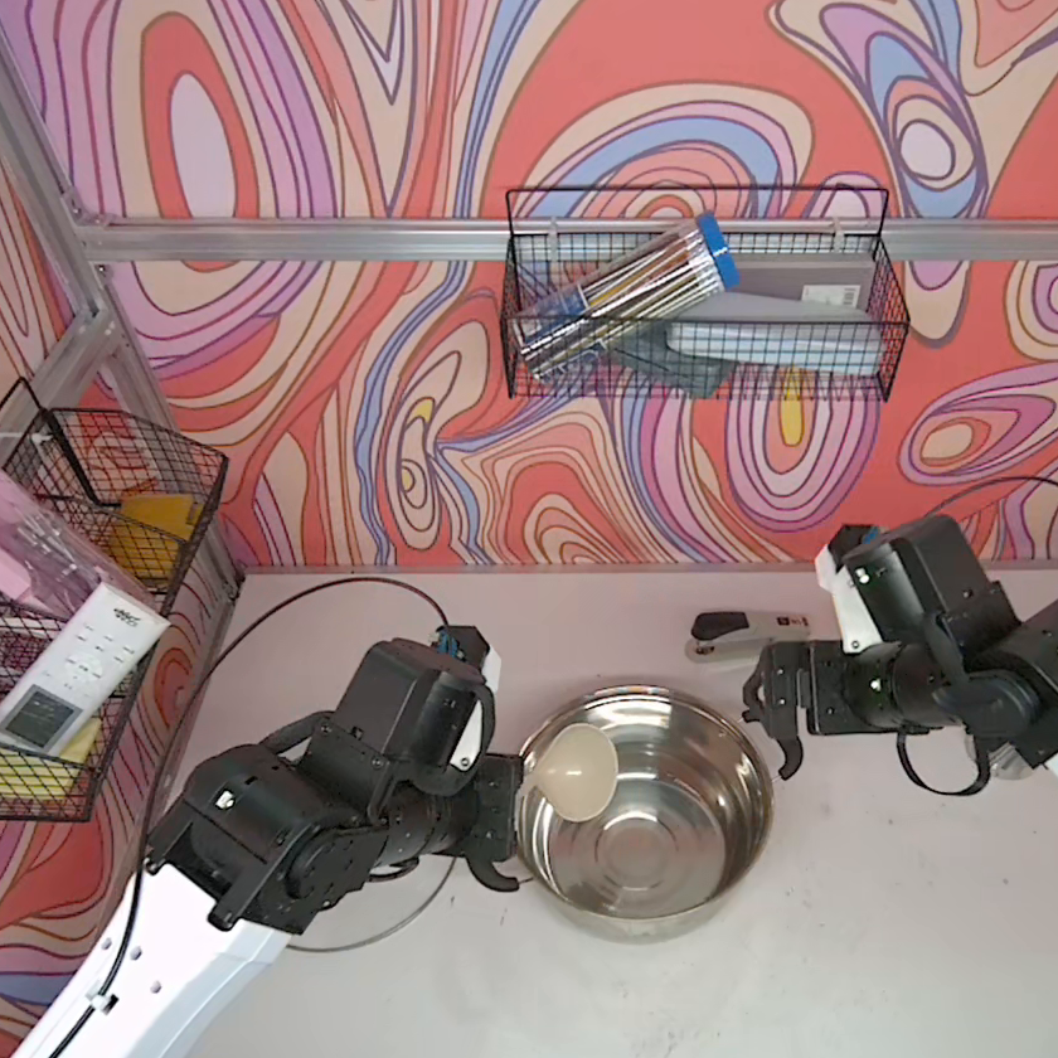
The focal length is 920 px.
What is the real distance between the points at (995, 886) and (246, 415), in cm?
98.2
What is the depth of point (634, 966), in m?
0.889
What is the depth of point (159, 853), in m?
0.421
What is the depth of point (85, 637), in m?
0.688
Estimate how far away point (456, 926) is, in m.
0.916
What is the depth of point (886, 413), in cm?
110.6
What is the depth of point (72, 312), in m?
0.928
